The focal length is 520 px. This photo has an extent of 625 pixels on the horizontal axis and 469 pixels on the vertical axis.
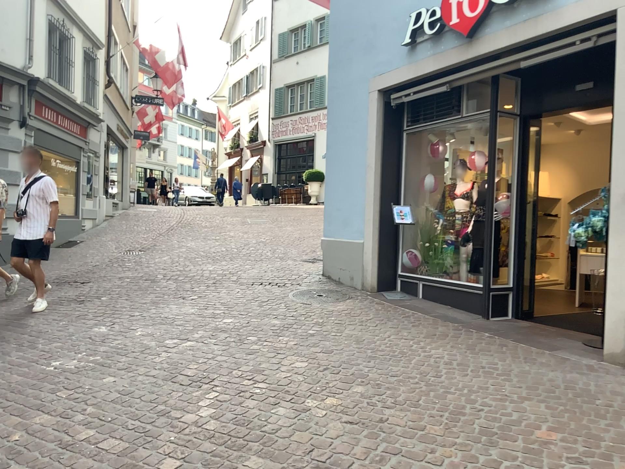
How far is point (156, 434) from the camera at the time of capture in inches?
112

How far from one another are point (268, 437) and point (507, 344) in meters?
2.56

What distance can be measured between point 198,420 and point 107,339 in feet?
6.92

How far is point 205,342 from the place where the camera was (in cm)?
455

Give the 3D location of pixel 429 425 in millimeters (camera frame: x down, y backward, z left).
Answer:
(1044, -2850, -671)

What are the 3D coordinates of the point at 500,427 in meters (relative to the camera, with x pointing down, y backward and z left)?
(1.04, -2.80, -1.04)

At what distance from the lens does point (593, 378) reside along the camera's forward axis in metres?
3.55

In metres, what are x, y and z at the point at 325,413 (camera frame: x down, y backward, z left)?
(1.04, -3.04, -0.10)

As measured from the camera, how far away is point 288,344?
14.6 ft

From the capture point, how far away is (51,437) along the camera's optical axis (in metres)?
2.85

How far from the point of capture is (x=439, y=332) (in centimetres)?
486

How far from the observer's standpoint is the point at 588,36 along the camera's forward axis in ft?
13.6

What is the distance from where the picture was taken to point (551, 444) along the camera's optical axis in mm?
2592

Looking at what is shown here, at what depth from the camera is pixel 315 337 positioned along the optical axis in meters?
4.65
